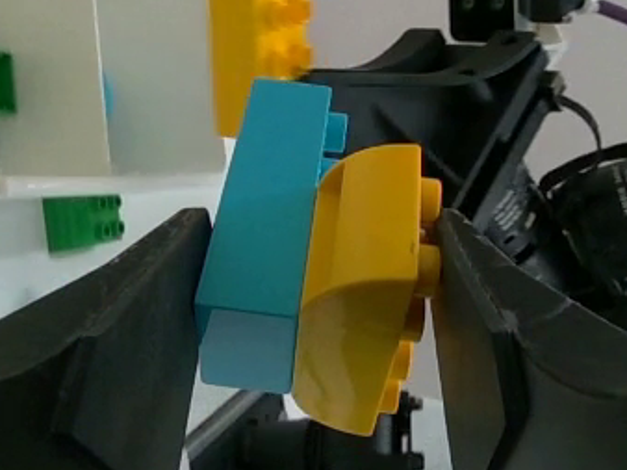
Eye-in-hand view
- Two claims: the cyan lego @ 253,275 is to the left of the curved yellow brick @ 368,272, or the cyan lego @ 253,275 is to the right of the curved yellow brick @ 368,272, from the camera's view. Which direction appears in the true claim: right or left?
- Left.
- Does nudging the curved yellow brick @ 368,272 toward the right edge of the picture mean closing in on the cyan lego @ 253,275 sideways?
- No.
